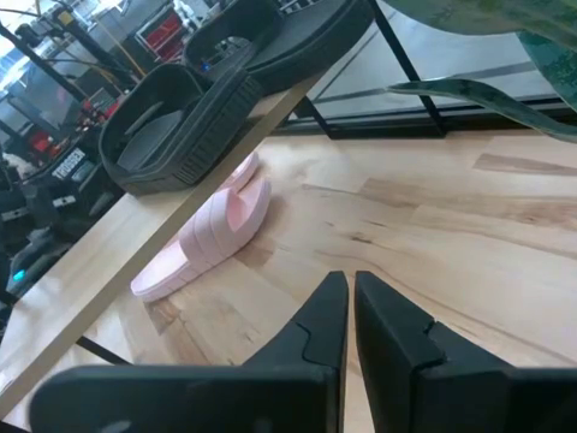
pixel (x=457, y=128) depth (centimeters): 38.6
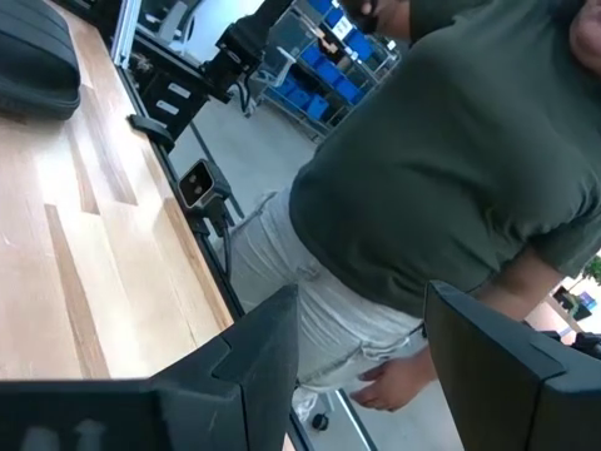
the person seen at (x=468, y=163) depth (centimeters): 45.7
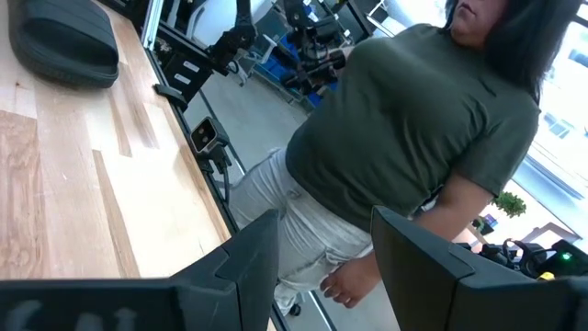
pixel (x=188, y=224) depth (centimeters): 31.1
